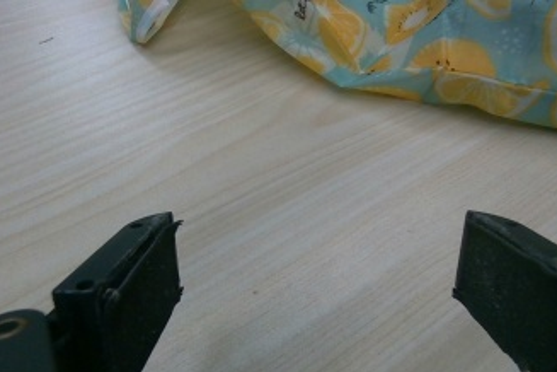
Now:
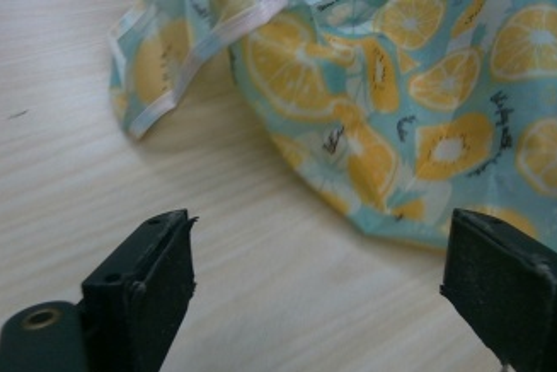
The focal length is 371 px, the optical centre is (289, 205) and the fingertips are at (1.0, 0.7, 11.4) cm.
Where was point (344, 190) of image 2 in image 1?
[319, 54]
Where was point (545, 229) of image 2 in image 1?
[497, 50]
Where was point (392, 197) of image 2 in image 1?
[365, 59]
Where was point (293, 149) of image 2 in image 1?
[271, 22]
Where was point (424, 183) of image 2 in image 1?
[393, 46]
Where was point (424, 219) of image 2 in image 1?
[391, 66]
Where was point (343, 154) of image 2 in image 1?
[312, 17]
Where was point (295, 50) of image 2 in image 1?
out of view
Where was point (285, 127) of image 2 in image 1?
[261, 3]
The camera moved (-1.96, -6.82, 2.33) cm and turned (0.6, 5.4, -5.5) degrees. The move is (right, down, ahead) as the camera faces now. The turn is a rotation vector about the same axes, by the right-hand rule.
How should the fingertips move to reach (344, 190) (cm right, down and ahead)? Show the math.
Match in image 1: (319, 54)
Lens distortion: small
Without the rotation = (319, 54) rotated by (-0.6, -5.4, 5.5) degrees = (298, 61)
Disparity in y = 61 - 190 = -129 px
Pixels from centre = 61 - 205 = -144 px
Depth = (focal length * move down - pixels from centre * move ahead) / disparity = (371 * (-6.82) - (-144) * 2.33) / (-129) = (-2530.22 - (-335.52)) / (-129) = -2194.7 / (-129) = 17.0 cm
Right of the camera = (x - centre x) * depth / focal length = (344 - 289) * 17.0 / 371 = 2.5 cm
Down from the camera = (y - centre y) * depth / focal length = (190 - 205) * 17.0 / 371 = -0.7 cm
From the fingertips = (right, down, depth) - fingertips = (2.5, -0.7, 17.0) - (1.0, 0.7, 11.4) = (1.5, -1.4, 5.6) cm
If I closed now, would that point be between the fingertips? no
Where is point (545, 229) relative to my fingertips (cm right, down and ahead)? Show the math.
Match in image 1: (497, 50)
Lens distortion: small
Without the rotation = (497, 50) rotated by (-0.6, -5.4, 5.5) degrees = (465, 80)
Disparity in y = 80 - 229 = -149 px
Pixels from centre = 80 - 205 = -125 px
Depth = (focal length * move down - pixels from centre * move ahead) / disparity = (371 * (-6.82) - (-125) * 2.33) / (-149) = (-2530.22 - (-291.25)) / (-149) = -2238.97 / (-149) = 15.0 cm
Right of the camera: about 10.5 cm
Down from the camera: about 1.0 cm
From the fingertips = (right, down, depth) - fingertips = (10.5, 1.0, 15.0) - (1.0, 0.7, 11.4) = (9.5, 0.3, 3.6) cm
If I closed now, would that point be between the fingertips? no
